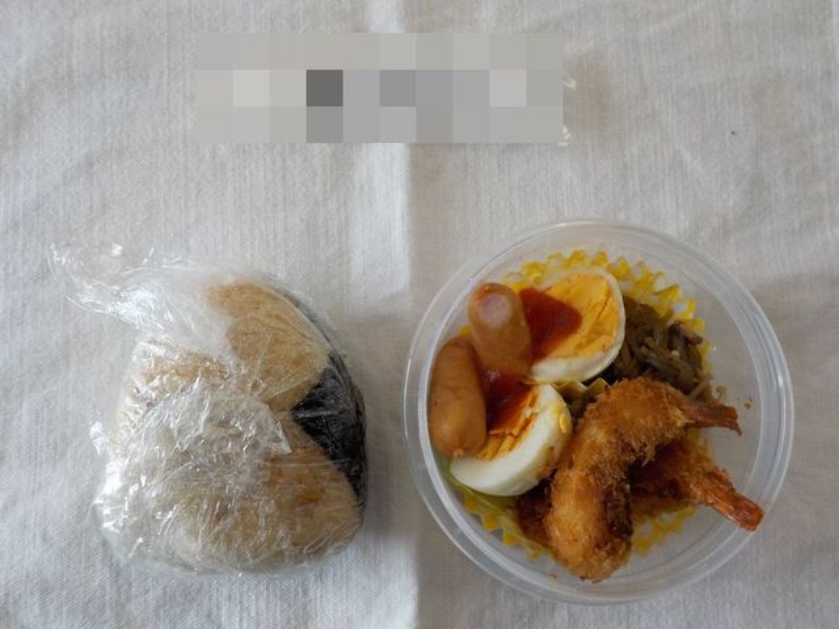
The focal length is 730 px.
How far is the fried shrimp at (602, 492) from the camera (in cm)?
24.0
